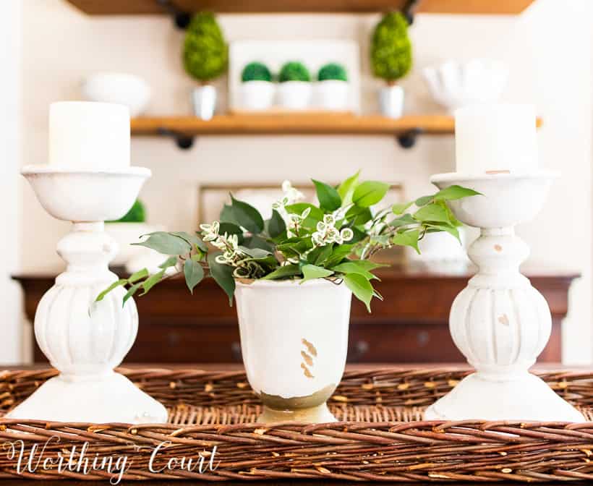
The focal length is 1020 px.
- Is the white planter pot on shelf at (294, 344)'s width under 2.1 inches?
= no
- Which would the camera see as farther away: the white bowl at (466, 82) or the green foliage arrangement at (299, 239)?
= white bowl
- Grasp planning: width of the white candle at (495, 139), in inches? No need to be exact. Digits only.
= 3
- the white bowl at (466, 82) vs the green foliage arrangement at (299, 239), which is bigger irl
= green foliage arrangement
